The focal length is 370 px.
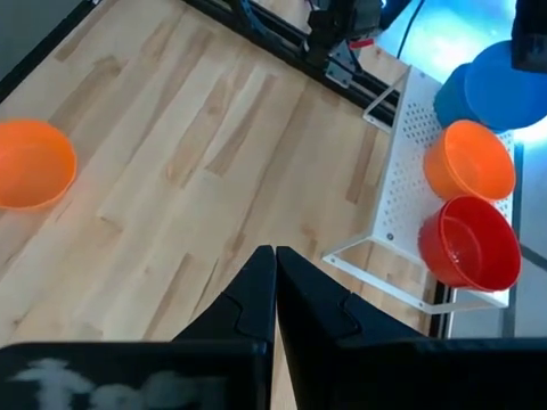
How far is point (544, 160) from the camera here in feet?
8.00

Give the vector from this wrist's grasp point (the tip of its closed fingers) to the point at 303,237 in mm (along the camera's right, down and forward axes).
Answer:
(43, 33, 475)

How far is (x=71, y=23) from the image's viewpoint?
0.55 m

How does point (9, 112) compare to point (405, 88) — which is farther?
point (405, 88)

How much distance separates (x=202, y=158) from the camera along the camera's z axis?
22.21 inches

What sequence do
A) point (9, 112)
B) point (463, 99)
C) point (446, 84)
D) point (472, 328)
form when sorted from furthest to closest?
point (472, 328), point (446, 84), point (463, 99), point (9, 112)

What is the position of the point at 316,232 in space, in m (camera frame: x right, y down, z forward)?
(0.067, 0.044, 0.597)

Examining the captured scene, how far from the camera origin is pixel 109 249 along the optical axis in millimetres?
468

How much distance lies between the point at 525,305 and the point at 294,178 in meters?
1.87

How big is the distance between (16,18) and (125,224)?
0.36m

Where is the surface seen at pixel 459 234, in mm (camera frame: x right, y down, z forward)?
(248, 39, 514)

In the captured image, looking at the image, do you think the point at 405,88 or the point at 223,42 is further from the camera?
the point at 223,42

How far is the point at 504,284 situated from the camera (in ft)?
1.50

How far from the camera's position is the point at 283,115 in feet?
2.14

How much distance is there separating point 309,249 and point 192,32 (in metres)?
0.43

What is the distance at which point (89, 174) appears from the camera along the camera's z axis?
489mm

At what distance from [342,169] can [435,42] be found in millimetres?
2230

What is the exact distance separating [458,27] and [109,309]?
9.691ft

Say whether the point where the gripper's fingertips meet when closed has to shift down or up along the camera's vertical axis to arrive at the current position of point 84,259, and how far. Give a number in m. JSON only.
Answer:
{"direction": "down", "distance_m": 0.050}

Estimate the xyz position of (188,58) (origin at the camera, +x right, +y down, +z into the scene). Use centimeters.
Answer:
(-14.4, -24.8, 61.8)

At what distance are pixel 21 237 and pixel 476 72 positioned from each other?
67.9cm

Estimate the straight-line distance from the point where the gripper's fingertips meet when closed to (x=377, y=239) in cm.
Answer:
38.2

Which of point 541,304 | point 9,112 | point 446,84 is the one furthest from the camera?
point 541,304

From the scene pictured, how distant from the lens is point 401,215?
494mm

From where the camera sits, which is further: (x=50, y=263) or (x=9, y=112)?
(x=9, y=112)

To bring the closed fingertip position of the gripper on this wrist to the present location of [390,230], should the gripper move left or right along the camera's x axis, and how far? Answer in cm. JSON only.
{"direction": "right", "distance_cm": 14.3}

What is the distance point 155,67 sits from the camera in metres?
0.59
